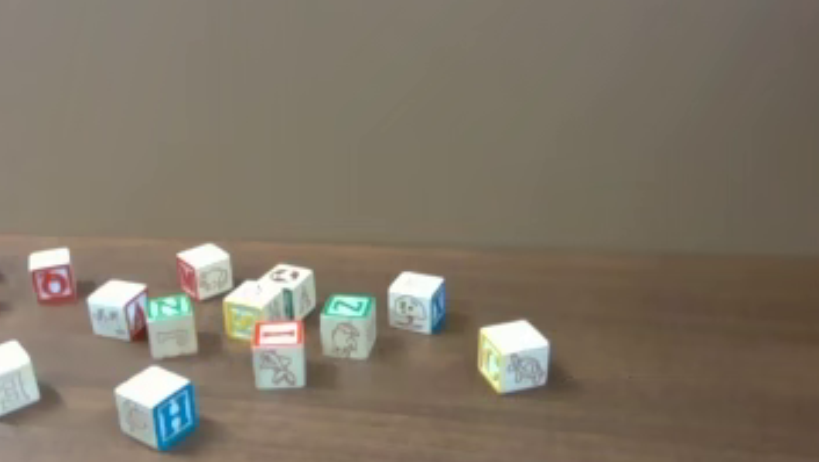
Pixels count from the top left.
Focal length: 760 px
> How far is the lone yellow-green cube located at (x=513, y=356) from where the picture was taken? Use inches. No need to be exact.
17 in
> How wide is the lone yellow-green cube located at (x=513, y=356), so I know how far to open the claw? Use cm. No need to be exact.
4 cm
